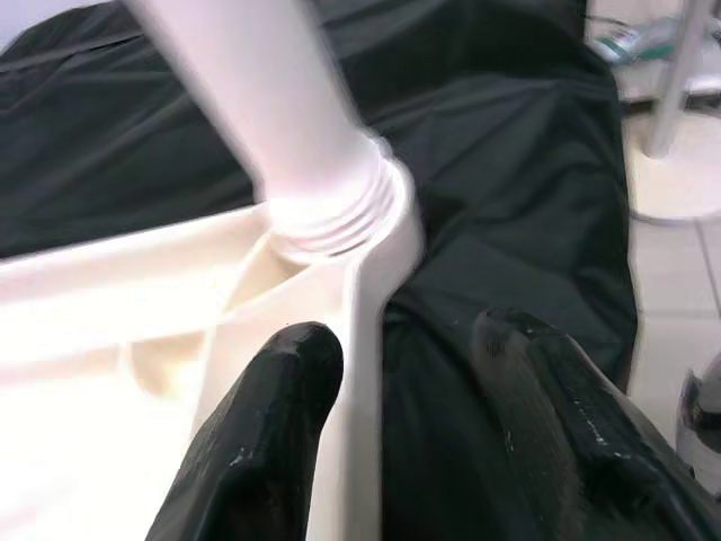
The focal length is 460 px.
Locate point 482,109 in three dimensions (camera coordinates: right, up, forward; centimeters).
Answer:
(5.5, 7.5, 21.2)

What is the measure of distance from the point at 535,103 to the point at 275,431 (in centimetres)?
19.5

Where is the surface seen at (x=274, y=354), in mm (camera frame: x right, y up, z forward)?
(-16, -15, 81)

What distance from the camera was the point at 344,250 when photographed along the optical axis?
0.508 feet

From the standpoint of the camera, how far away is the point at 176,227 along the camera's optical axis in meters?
0.196

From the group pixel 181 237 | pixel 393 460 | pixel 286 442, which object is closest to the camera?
pixel 286 442

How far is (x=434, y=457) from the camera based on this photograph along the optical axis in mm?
136

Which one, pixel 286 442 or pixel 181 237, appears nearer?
pixel 286 442

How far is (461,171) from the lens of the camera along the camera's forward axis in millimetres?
195

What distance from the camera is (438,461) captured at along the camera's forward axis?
0.135m

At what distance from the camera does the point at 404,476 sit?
0.136m

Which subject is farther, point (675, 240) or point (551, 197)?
point (675, 240)

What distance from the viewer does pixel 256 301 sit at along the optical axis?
6.18 inches

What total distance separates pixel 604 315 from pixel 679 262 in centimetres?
85.0

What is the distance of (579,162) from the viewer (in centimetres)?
19.0

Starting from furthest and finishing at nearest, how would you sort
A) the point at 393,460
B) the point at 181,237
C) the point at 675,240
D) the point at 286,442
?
the point at 675,240 → the point at 181,237 → the point at 393,460 → the point at 286,442

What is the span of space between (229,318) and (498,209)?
0.356ft

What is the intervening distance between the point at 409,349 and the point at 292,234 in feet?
0.183

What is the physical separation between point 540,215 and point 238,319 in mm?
118

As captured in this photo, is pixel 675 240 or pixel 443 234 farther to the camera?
pixel 675 240

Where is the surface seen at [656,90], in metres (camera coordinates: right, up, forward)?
(0.583, 0.360, 0.908)

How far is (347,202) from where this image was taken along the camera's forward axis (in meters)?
0.154
